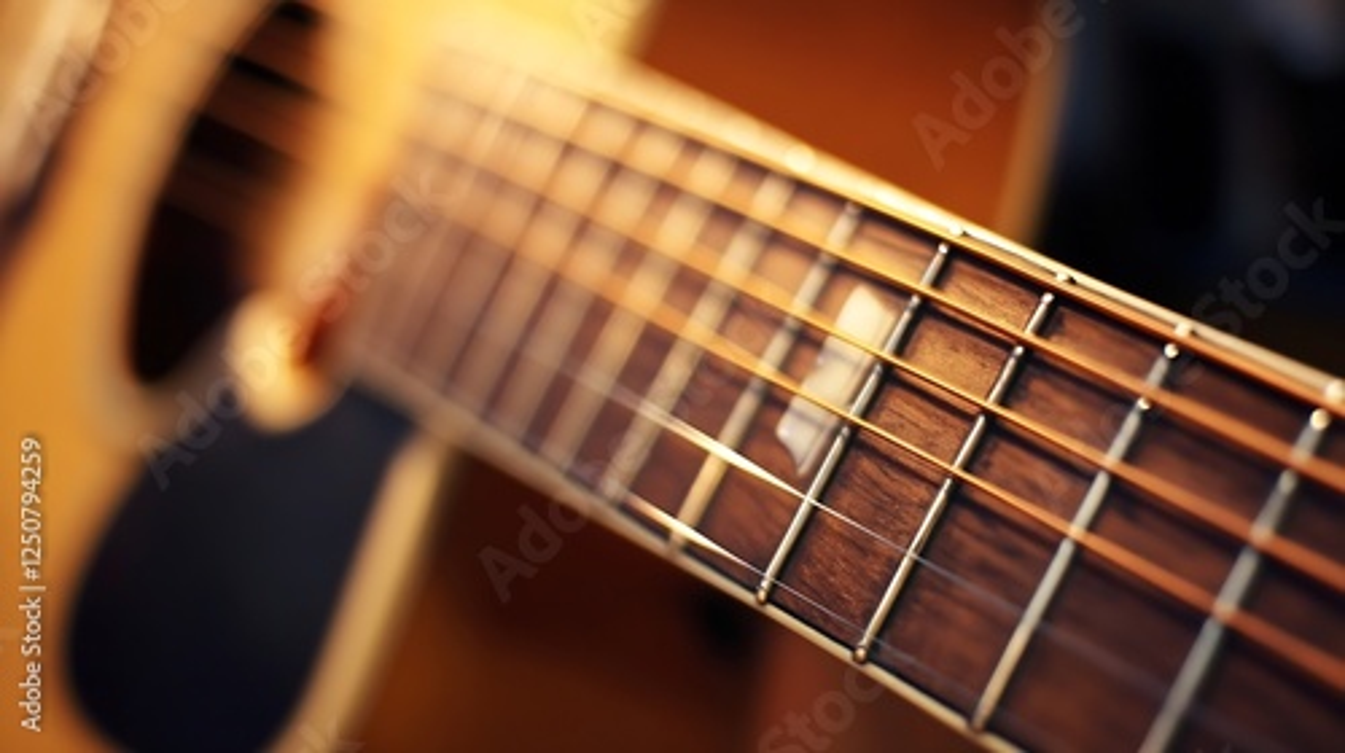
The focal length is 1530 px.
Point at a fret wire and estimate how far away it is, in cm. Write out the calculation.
Location: (1069, 547)
Edges: (975, 727), (1174, 345)
Span in pixels = sqrt((1174 - 975)^2 + (727 - 345)^2) = 431 px
True span ≈ 4.7 cm
Depth = focal length * true span / span in pixels = 1530 * 4.7 / 431 = 16.7 cm
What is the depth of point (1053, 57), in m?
0.223
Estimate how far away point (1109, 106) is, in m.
0.221
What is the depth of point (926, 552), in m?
0.175
